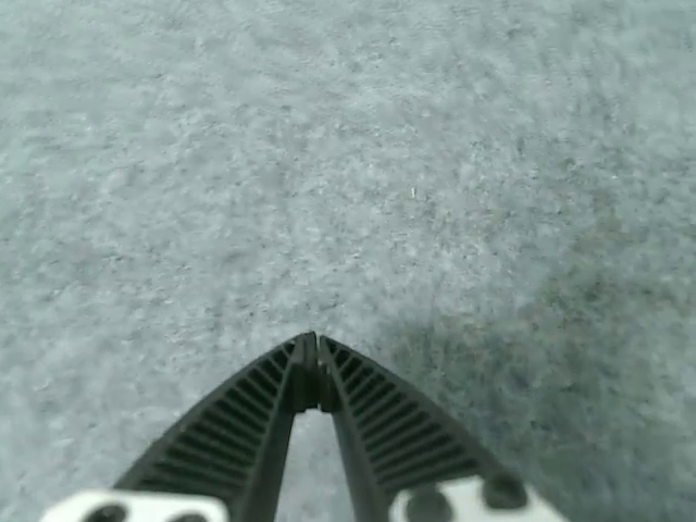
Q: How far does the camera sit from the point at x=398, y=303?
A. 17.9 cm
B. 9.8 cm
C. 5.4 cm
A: A
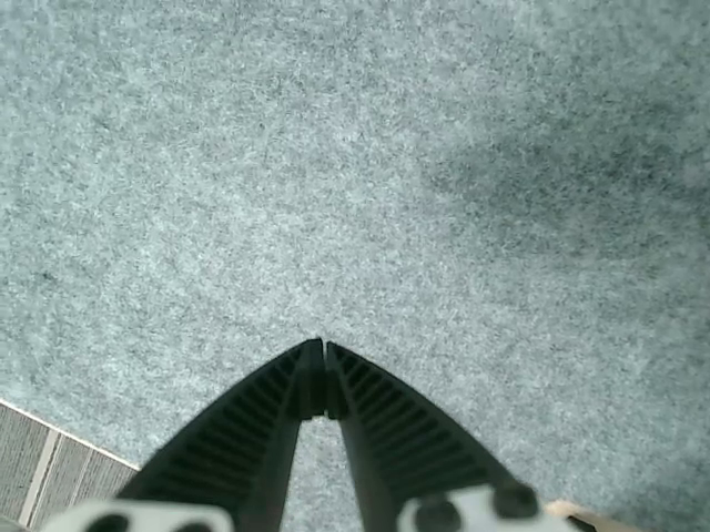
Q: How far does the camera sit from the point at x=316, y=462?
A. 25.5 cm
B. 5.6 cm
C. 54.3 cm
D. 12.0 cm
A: A
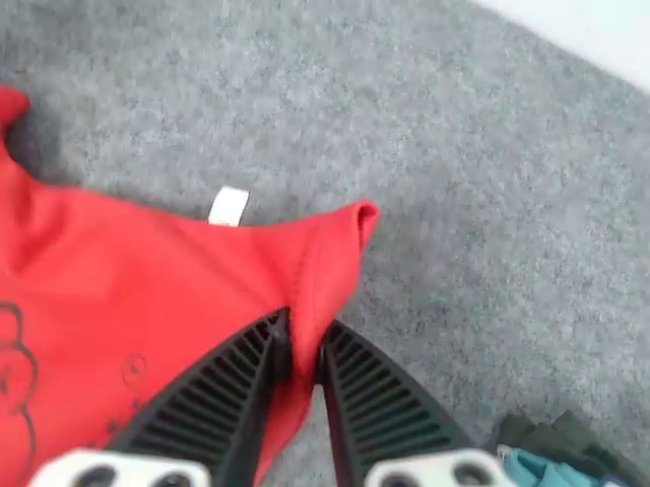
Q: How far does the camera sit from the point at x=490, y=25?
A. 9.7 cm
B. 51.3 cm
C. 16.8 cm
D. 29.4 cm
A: D
